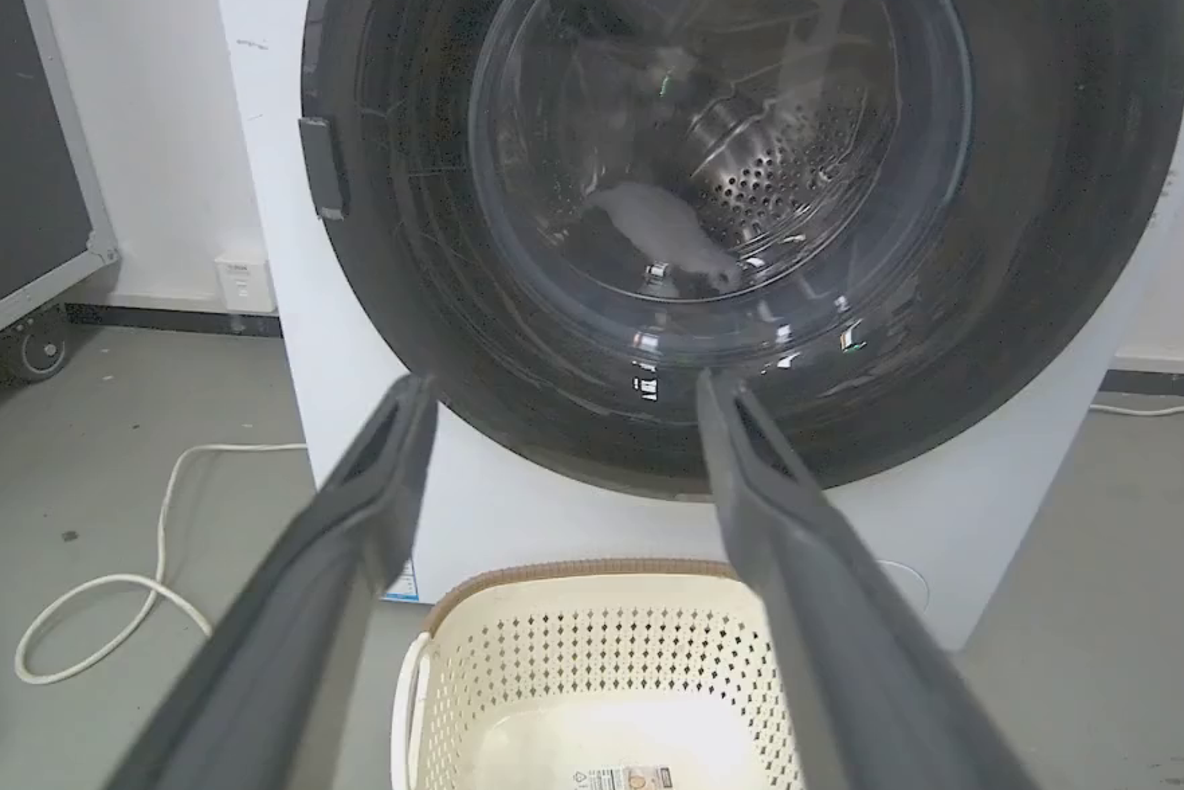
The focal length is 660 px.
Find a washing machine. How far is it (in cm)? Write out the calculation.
Position in the image: (768, 133)
Opposite edges: (271, 266), (1155, 266)
Size in the image = 1155 - 271 = 884 px
Actual size ≈ 60.7 cm
Depth = focal length · actual size / size in the image = 660 · 60.7 / 884 = 45.3 cm
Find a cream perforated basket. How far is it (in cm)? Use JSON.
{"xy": [595, 734], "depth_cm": 57.4}
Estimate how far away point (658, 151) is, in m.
0.463
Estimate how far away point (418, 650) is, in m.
0.467
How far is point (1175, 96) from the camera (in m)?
0.321
